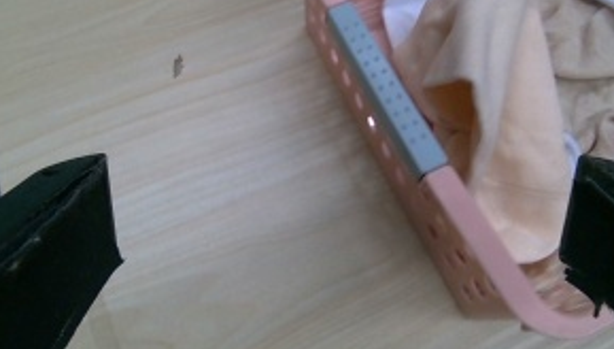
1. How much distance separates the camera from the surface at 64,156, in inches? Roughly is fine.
about 10 inches
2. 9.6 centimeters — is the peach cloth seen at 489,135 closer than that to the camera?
no
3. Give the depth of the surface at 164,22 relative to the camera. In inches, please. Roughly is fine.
about 11 inches
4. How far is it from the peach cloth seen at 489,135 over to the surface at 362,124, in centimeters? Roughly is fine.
about 7 centimeters
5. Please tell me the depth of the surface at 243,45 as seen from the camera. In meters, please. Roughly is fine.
about 0.28 meters
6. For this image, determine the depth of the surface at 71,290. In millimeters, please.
about 74 millimeters
